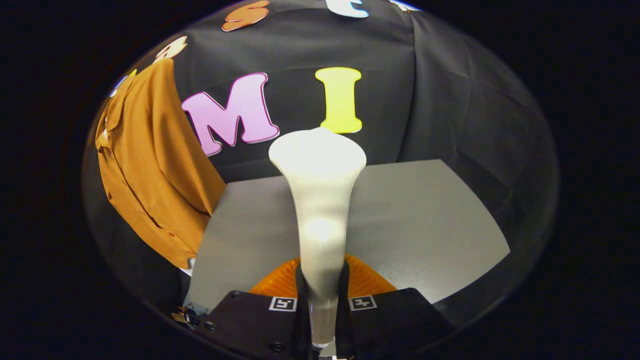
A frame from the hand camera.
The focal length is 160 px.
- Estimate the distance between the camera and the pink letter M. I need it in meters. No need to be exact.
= 0.48
